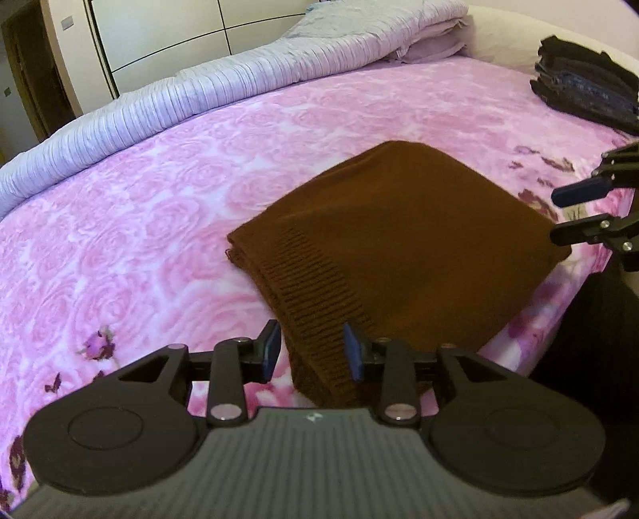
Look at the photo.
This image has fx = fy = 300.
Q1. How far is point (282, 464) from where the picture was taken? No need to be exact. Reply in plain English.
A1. 44 millimetres.

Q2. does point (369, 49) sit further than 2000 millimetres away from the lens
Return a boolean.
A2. false

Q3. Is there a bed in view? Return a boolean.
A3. true

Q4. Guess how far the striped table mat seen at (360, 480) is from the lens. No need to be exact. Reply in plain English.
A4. There isn't a striped table mat in this view.

